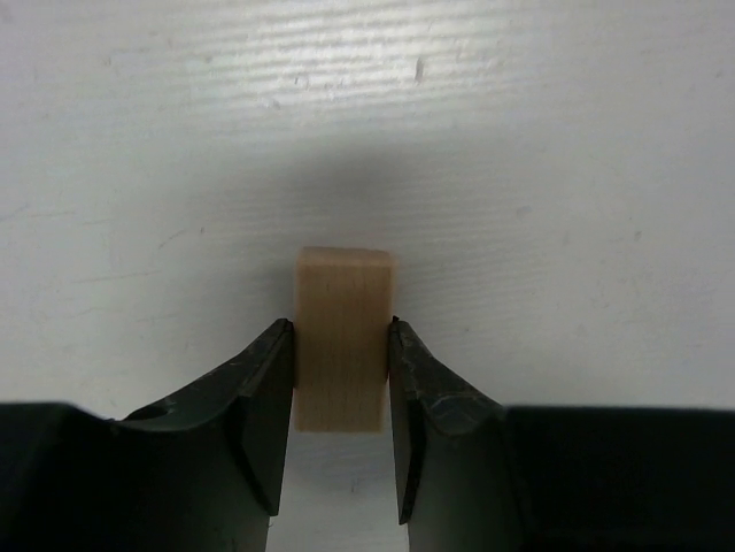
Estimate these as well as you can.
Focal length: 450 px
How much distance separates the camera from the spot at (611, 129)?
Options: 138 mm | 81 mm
138 mm
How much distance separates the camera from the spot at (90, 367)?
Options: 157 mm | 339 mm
157 mm
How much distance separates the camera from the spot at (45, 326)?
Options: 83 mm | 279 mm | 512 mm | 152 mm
152 mm
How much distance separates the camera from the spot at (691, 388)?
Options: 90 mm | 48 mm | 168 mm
168 mm
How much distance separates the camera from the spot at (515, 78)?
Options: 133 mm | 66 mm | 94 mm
133 mm
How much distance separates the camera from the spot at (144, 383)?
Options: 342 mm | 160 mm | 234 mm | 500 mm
160 mm
